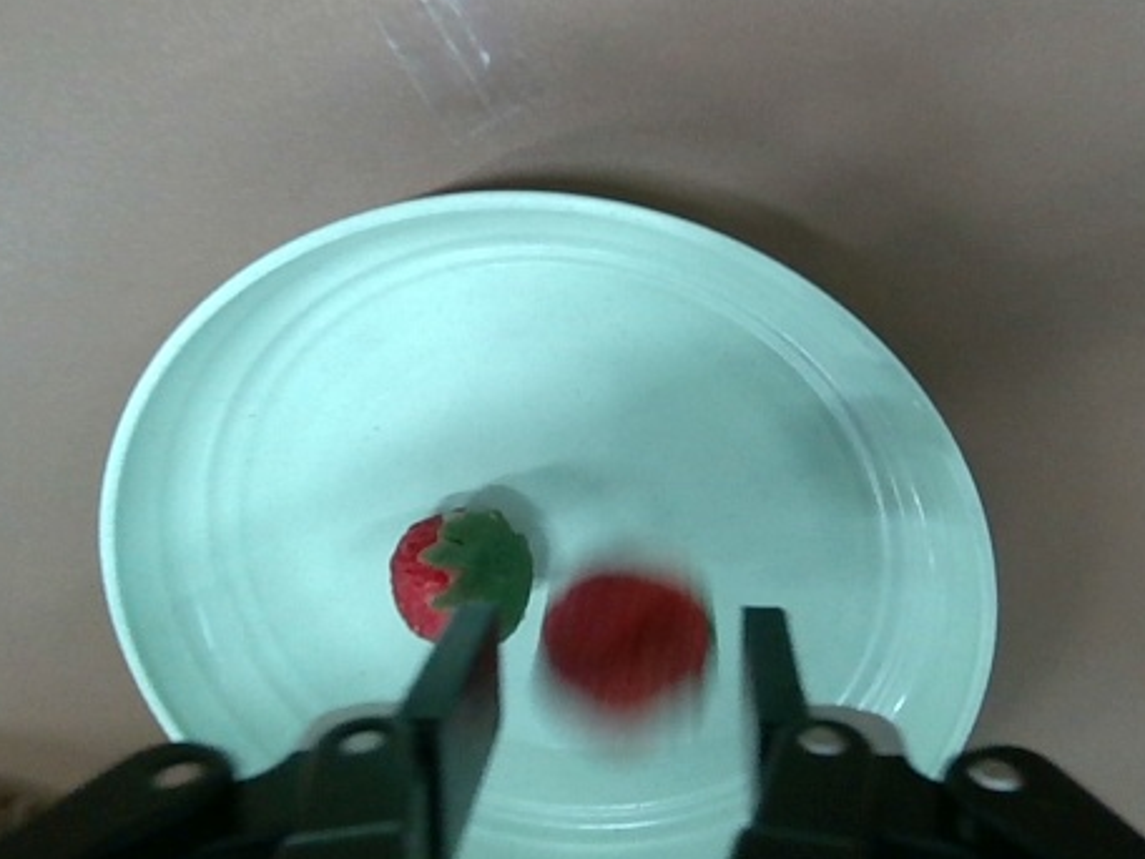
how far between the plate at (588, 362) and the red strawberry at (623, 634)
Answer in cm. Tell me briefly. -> Taking depth into account, the plate at (588, 362) and the red strawberry at (623, 634) are 5.7cm apart.
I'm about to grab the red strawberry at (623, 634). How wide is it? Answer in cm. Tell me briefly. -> The real width of the red strawberry at (623, 634) is roughly 3.0cm.
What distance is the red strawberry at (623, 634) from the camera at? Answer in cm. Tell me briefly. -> The camera is separated from the red strawberry at (623, 634) by 18.7cm.
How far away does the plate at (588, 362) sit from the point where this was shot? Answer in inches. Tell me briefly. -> From the viewpoint of this photo, the plate at (588, 362) is 8.4in away.
